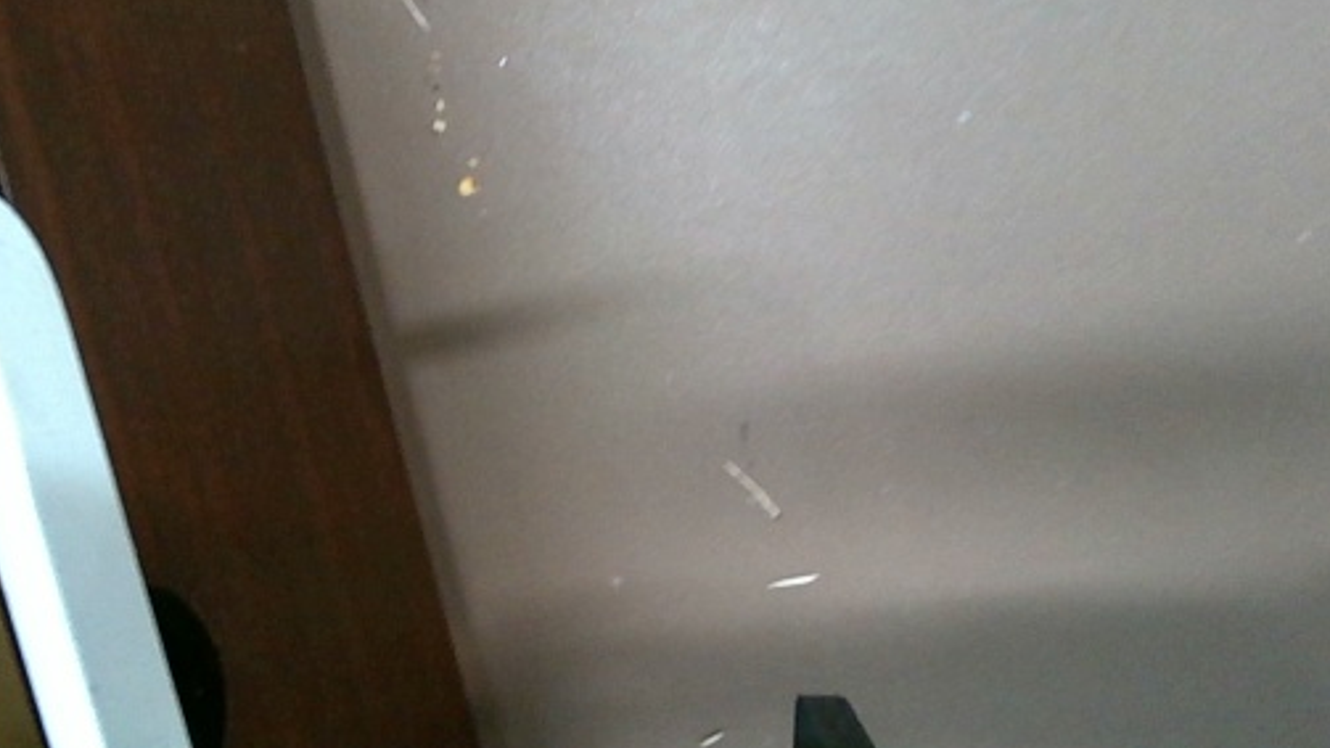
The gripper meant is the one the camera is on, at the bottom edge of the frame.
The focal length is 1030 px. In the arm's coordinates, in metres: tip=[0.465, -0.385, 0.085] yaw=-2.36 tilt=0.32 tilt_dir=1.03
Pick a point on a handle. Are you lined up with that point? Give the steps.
Handle: at (11, 482)
Spot straight below the gripper: (632, 526)
Error right in the image: about -0.035 m
Error up in the image: about 0.054 m
Image right, in the arm's axes = (cos(yaw), sin(yaw)) = (cos(-2.36), sin(-2.36)) = (-0.710, -0.704)
Image up, in the arm's axes = (-sin(yaw), cos(yaw)) = (0.704, -0.710)
Move = error right * image right + error up * image up = -0.035 * (-0.710, -0.704) + 0.054 * (0.704, -0.710) = (0.063, -0.014) m
New position = tip + move = (0.465, -0.385) + (0.063, -0.014) = (0.528, -0.399) m
Distance to move = sqrt(0.063^2 + (-0.014)^2) = 0.065 m
Lined up (within 0.02 m)? 0.065 >= 0.02, so no
